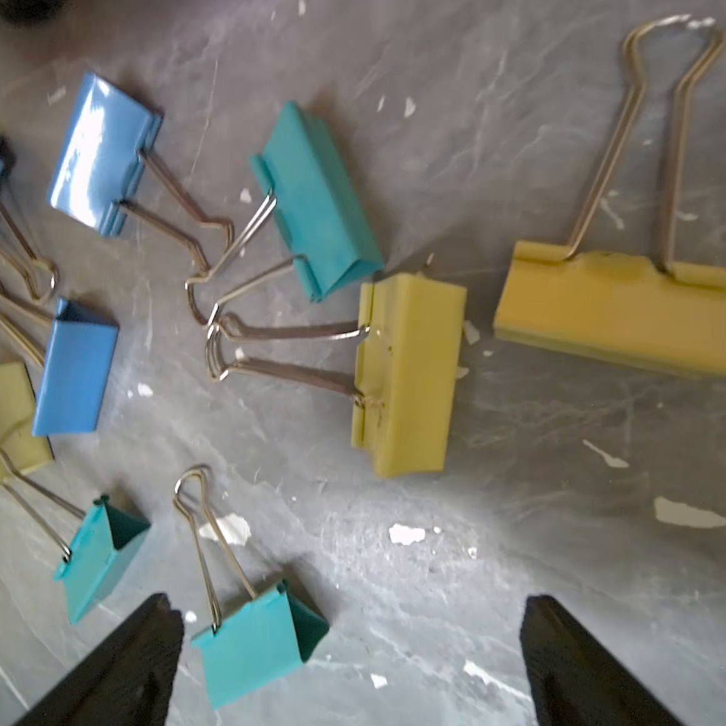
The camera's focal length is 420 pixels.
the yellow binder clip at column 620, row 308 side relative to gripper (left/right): Right
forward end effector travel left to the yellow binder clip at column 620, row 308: 39 mm
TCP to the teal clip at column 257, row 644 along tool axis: 34 mm
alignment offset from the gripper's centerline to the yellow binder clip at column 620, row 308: Right: 68 mm, then up: 55 mm
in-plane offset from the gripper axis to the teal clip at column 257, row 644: Left: 32 mm, then down: 63 mm
